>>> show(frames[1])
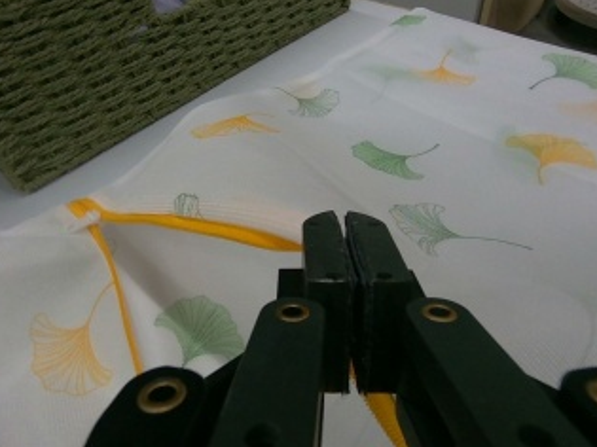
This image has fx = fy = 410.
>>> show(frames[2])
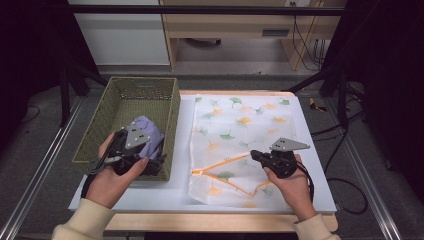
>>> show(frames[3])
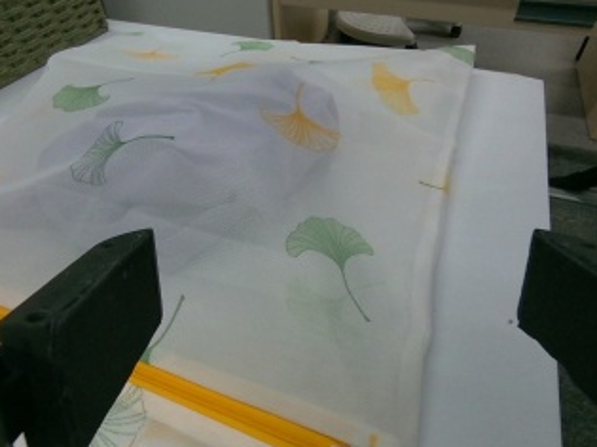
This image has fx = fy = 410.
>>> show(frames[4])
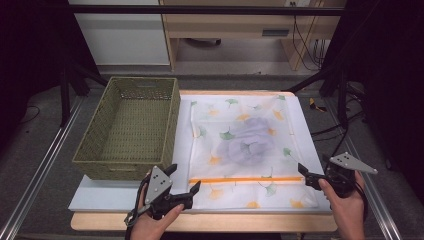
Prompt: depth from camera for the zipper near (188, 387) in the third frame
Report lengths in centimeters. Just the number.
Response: 19.2

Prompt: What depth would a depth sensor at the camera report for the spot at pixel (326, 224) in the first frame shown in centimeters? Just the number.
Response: 10.7

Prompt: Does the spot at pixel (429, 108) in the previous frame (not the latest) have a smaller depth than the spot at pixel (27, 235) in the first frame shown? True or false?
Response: False

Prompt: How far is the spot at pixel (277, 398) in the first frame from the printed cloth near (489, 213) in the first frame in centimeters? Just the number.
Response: 22.2

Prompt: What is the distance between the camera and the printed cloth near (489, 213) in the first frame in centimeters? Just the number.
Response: 24.0

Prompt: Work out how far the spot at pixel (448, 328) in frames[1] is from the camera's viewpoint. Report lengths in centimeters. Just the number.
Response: 6.6

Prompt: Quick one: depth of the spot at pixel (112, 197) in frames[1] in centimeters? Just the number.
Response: 28.3

